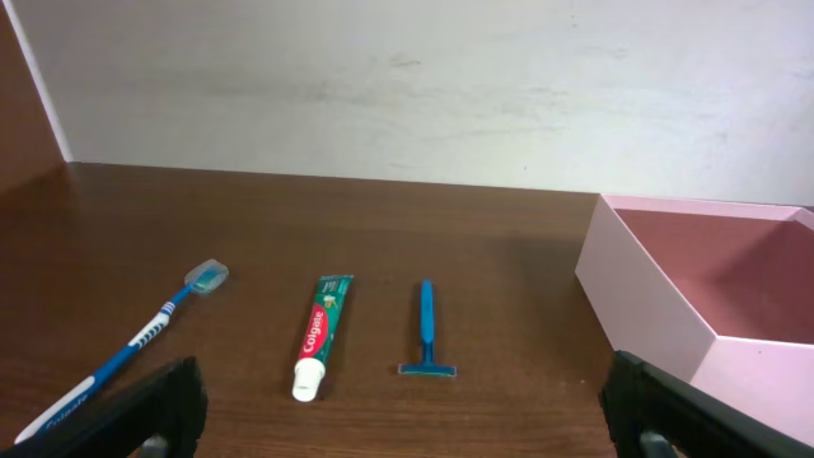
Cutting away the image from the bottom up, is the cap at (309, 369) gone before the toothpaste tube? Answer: yes
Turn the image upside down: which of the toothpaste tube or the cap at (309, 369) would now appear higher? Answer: the cap
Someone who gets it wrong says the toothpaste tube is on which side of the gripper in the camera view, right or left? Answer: right
